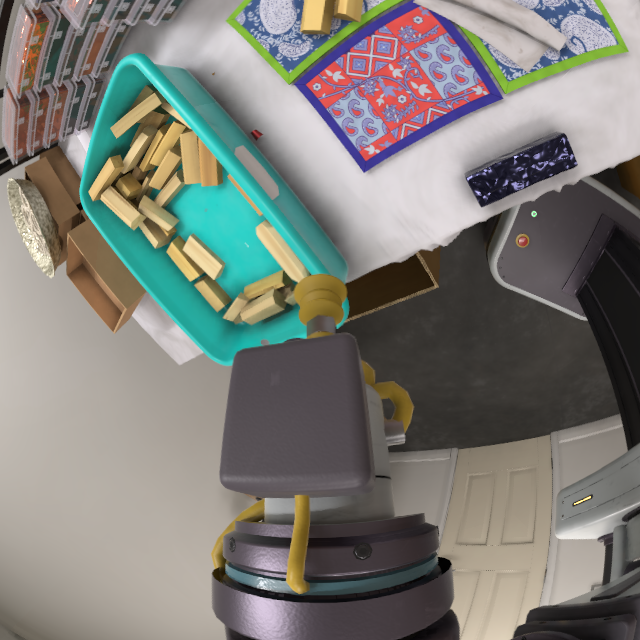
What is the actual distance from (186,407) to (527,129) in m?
1.740

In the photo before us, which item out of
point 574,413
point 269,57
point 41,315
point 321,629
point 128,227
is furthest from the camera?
point 574,413

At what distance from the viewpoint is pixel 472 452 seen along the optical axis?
1923mm

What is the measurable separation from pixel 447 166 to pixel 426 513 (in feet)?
7.611

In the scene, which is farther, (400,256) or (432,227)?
(400,256)

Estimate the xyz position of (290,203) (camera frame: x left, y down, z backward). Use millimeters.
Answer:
(40, -157, -365)

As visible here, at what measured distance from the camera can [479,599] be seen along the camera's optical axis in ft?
3.185

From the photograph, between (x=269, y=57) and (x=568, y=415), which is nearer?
(x=269, y=57)

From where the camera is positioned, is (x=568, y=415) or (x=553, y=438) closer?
(x=568, y=415)

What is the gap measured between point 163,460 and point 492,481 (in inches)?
85.77

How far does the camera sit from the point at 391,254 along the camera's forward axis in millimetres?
401

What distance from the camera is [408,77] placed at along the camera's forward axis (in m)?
0.234

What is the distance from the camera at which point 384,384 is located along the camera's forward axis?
9.6 cm

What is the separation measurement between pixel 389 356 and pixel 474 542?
4.843ft

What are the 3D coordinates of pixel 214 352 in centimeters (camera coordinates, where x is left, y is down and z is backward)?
(22.6, 7.0, -58.8)

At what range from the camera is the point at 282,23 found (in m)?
0.222

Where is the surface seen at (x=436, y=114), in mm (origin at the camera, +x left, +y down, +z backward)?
(-133, -234, -252)

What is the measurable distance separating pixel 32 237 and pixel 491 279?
68.13 inches

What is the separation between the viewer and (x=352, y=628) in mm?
32

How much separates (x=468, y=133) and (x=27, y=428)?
5.839ft

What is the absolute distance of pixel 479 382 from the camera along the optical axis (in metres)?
1.503

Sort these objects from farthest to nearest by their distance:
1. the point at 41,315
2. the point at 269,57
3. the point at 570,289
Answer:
the point at 41,315, the point at 570,289, the point at 269,57

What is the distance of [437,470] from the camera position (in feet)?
6.600
